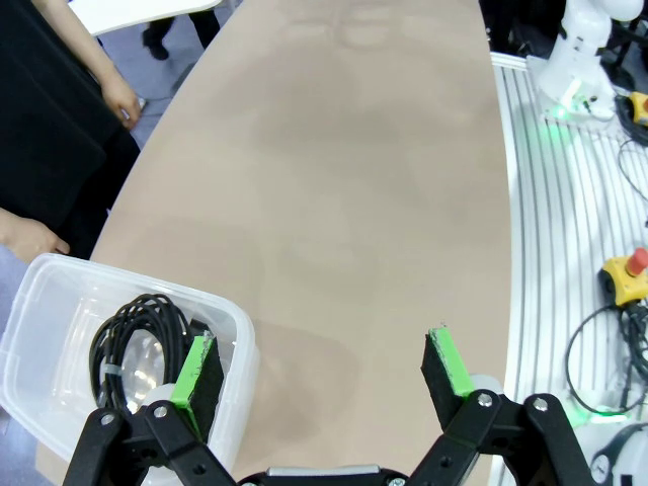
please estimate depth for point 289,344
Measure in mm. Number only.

410

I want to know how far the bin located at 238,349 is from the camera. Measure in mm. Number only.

301

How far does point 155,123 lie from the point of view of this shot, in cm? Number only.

186.2

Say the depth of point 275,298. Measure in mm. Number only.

437

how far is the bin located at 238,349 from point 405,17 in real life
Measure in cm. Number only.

74.2

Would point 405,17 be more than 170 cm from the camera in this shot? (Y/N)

N

